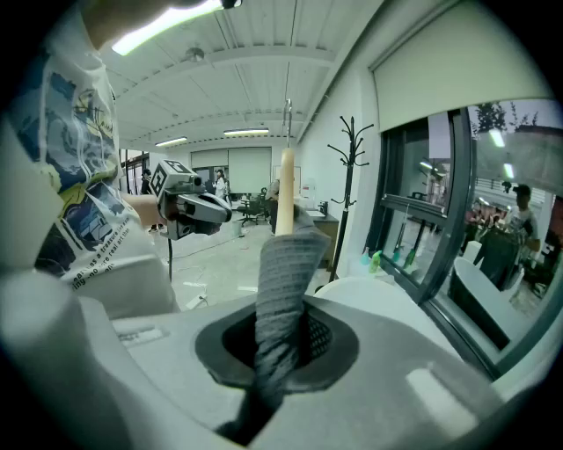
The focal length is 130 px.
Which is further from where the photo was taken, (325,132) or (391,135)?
(325,132)

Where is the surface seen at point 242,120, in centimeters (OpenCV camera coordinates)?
(-101.1, -259.7, 274.0)

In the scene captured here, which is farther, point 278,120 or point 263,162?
point 263,162

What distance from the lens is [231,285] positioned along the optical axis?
1.502 m

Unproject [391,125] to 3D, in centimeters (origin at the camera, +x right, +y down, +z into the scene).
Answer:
(95.6, -87.7, 80.3)

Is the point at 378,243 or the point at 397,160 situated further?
the point at 378,243

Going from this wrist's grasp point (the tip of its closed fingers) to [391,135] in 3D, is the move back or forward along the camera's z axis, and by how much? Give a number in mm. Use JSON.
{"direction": "forward", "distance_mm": 827}

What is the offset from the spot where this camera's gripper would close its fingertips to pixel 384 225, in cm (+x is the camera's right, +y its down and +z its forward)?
(116.1, -4.7, 118.7)

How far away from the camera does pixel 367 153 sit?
3.550 ft

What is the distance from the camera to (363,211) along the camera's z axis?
4.153 ft

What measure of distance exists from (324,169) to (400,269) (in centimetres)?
193.2

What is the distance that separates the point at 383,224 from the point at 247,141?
15.928 feet

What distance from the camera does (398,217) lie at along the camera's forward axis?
1.204 metres

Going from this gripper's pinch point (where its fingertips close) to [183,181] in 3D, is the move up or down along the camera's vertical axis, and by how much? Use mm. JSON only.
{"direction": "up", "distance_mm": 139}

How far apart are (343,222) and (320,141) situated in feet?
6.812

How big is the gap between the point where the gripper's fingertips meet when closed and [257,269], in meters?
1.867

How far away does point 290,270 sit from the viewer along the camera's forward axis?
0.253 feet

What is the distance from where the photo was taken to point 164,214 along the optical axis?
19.8 cm

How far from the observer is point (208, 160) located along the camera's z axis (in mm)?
4375

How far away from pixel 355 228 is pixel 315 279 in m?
0.878

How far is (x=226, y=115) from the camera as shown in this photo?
2644 millimetres

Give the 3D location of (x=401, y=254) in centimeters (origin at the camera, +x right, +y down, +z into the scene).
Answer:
(130.5, 32.6, 116.1)

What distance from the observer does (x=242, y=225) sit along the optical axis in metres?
3.610

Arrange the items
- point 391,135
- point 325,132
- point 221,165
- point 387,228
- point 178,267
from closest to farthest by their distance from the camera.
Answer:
point 391,135, point 387,228, point 178,267, point 325,132, point 221,165

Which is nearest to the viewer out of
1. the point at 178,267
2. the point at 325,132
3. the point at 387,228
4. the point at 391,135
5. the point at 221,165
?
the point at 391,135

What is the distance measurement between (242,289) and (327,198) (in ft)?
5.911

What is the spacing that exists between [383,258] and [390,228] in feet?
1.199
